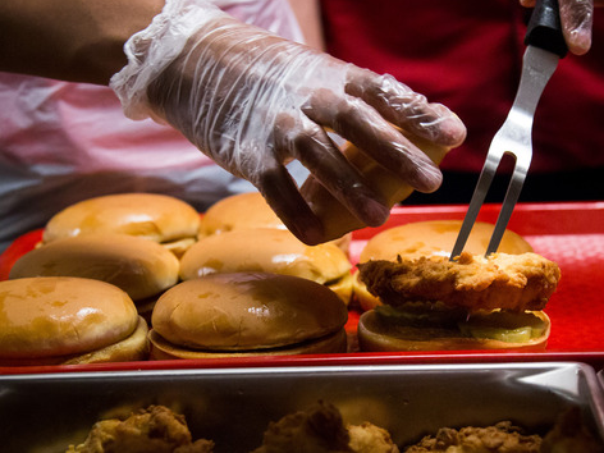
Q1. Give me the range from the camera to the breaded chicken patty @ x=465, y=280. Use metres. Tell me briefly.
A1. Approximately 0.620 m.

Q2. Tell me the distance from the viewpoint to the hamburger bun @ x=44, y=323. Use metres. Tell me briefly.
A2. Approximately 0.627 m.

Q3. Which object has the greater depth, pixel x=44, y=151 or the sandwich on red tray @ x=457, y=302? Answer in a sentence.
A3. I'd go with pixel x=44, y=151.

